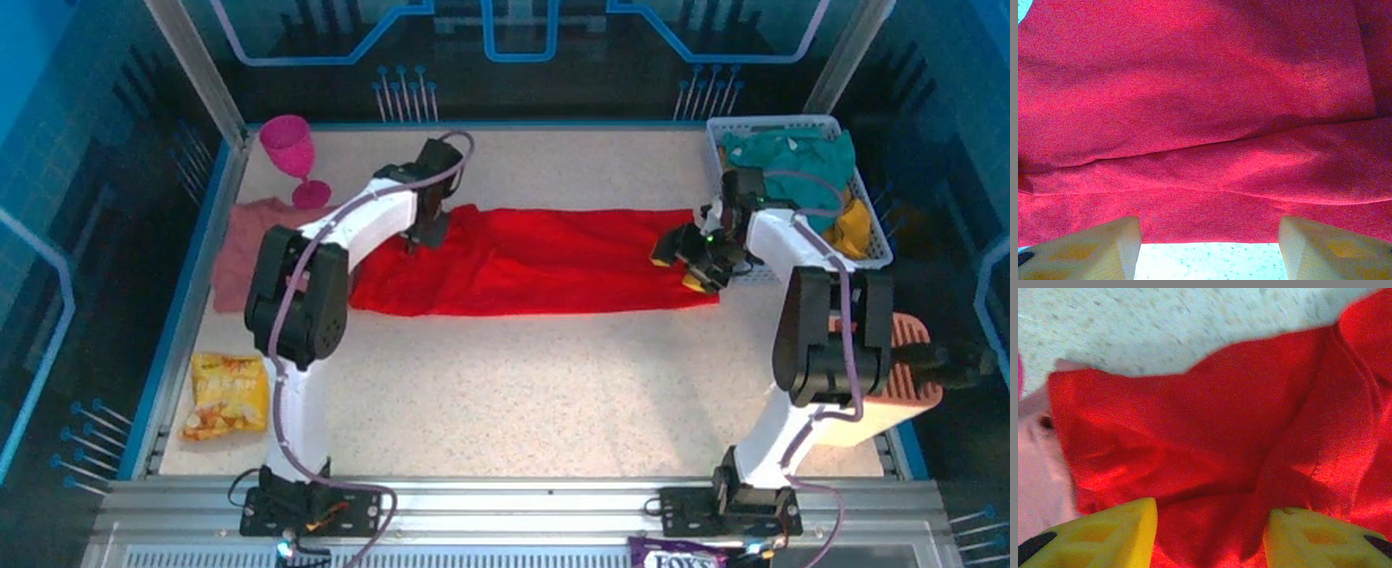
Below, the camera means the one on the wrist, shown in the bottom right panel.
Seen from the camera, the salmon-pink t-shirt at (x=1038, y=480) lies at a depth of 17.1 centimeters.
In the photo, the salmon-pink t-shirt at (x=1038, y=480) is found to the left of the gripper.
